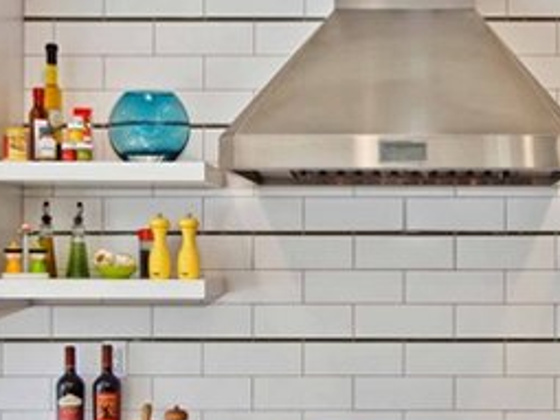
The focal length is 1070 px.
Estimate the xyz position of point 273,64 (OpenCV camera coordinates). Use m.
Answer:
(-0.02, -0.43, 3.19)

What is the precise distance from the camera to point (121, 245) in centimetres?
321

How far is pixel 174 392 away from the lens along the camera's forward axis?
10.4 ft

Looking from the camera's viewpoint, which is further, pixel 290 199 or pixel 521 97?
pixel 290 199

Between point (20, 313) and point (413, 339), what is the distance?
1.15 m

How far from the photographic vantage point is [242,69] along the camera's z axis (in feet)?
10.5

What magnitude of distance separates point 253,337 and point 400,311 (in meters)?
0.44

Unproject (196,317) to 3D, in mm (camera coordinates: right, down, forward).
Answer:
(-242, 316, 3174)

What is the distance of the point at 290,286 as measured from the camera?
3147mm

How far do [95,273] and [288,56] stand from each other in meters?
0.84

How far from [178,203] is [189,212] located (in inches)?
1.6

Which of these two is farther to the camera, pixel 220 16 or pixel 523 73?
pixel 220 16

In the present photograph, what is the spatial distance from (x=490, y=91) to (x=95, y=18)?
4.15 ft

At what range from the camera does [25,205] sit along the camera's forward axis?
3.24 m

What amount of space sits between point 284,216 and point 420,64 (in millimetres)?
715

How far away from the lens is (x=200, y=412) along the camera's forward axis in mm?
3155

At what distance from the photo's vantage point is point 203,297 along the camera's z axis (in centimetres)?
289

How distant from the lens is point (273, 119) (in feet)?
8.51

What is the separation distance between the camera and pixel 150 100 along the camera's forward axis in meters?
2.98

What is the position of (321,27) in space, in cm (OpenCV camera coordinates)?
(11, -48, 282)

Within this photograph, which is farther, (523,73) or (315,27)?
(315,27)
